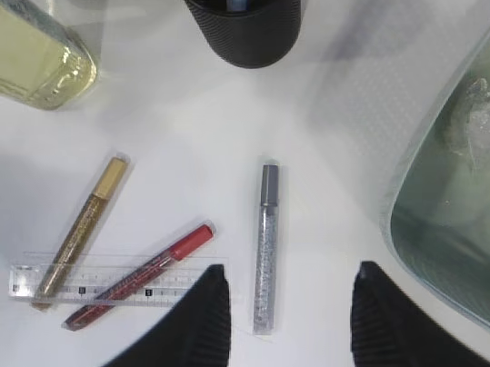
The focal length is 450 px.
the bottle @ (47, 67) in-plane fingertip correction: left by 16.2cm, up by 1.6cm
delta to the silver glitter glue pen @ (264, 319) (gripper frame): left by 1.6cm, down by 16.1cm, forward by 16.4cm
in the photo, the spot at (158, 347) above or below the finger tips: below
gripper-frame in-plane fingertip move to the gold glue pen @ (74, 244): left by 16.1cm, down by 11.3cm
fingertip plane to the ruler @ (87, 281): 18.8cm
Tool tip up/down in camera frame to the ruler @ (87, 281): down
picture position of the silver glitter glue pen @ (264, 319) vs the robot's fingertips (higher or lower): lower
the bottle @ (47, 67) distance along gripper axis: 22.0cm
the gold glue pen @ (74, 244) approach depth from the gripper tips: 19.7cm
